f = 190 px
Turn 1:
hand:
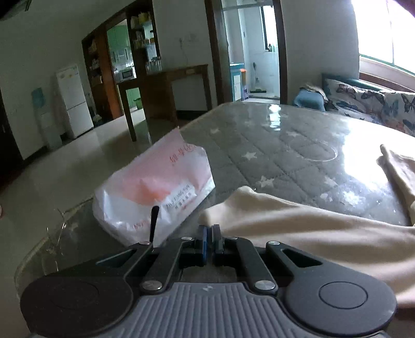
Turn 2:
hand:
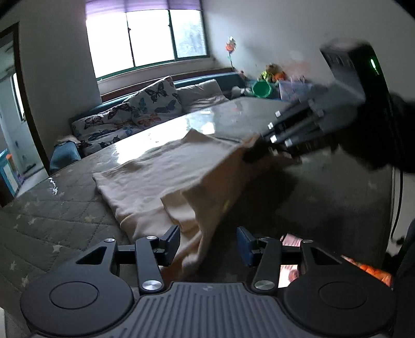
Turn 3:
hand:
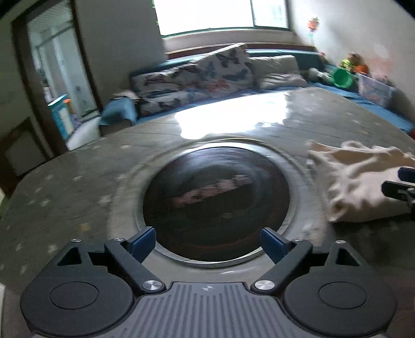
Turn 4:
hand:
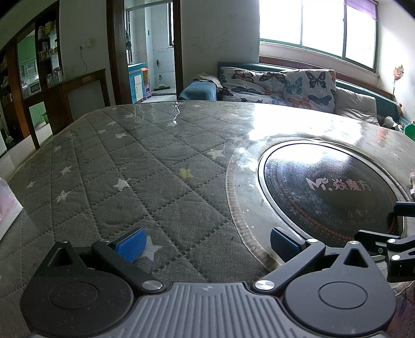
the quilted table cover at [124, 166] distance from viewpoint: 238 mm
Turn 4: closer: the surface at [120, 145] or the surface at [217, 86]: the surface at [120, 145]
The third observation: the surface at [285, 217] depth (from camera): 205 mm
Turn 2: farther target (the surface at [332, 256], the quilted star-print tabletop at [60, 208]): the quilted star-print tabletop at [60, 208]
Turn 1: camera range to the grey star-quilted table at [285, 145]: 297 mm
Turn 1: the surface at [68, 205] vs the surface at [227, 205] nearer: the surface at [227, 205]
